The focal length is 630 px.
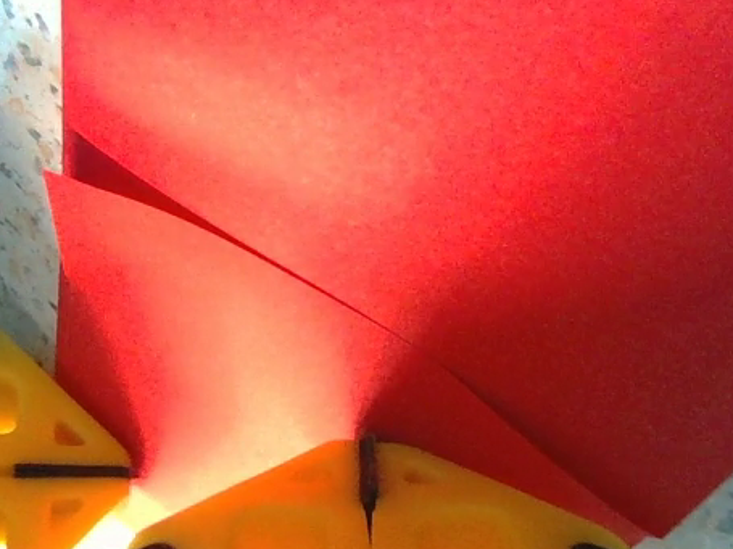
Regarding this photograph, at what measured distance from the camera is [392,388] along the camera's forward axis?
0.086 meters

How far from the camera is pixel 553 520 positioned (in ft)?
0.223

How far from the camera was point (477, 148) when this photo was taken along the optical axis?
0.216 feet

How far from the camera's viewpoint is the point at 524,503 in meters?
0.072

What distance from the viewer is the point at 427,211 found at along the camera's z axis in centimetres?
7.2

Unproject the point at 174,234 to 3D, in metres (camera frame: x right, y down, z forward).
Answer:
(-0.028, -0.006, 0.092)

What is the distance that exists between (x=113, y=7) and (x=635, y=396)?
0.261 feet

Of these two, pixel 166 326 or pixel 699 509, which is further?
pixel 166 326

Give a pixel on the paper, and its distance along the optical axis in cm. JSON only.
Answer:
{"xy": [490, 90], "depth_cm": 6.3}

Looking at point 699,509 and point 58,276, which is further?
point 58,276

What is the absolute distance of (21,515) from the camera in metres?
0.104

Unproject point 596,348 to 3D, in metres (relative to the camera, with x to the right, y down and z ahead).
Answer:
(0.025, 0.008, 0.070)

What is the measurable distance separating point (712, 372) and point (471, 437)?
31mm

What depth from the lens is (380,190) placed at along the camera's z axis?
0.241 feet

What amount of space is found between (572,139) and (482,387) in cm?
3.3

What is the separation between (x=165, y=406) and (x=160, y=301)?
0.023 m

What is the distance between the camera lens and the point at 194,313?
3.87 inches
